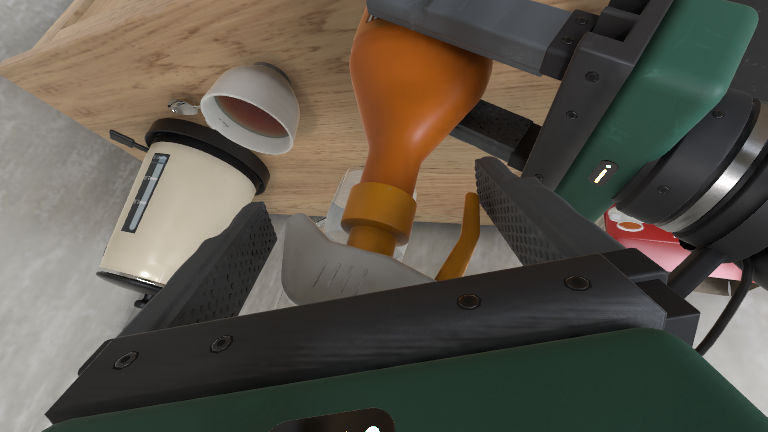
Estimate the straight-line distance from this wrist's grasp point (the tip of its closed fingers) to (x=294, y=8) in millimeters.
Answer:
190

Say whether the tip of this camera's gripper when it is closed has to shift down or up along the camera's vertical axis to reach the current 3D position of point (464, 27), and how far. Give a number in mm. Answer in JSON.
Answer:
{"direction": "up", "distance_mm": 77}

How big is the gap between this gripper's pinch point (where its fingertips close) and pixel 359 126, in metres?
0.23

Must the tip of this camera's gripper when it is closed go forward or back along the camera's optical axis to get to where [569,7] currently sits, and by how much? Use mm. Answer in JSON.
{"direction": "forward", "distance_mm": 40}

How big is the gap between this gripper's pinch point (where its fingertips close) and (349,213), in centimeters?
3.3

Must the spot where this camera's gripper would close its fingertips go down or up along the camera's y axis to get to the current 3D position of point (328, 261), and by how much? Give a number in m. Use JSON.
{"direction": "down", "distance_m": 0.027}

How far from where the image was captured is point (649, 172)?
0.474 feet

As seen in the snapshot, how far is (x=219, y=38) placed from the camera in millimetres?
323

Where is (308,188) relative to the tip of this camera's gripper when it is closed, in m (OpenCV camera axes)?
(-0.119, -0.038, 0.397)

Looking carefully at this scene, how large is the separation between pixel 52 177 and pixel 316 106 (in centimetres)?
64.4

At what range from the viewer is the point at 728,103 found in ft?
0.44

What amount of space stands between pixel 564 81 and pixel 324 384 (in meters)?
0.14

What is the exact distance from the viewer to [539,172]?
19.0cm

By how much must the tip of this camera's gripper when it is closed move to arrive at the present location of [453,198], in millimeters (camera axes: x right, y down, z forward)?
(105, -17, 309)

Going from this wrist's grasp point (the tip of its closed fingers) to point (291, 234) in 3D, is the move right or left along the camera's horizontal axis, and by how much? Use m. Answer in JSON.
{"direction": "left", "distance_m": 0.035}

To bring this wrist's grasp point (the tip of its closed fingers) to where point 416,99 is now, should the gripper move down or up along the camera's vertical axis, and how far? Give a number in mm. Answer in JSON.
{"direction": "up", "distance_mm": 49}

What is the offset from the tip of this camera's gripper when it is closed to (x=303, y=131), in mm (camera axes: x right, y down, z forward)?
(-93, -96, 245)

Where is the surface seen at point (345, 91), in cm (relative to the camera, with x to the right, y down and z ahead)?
(-3.8, -12.4, 34.7)

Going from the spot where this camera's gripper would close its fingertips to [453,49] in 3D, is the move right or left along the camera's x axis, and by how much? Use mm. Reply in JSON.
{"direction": "right", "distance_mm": 41}

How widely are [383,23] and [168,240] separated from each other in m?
0.39
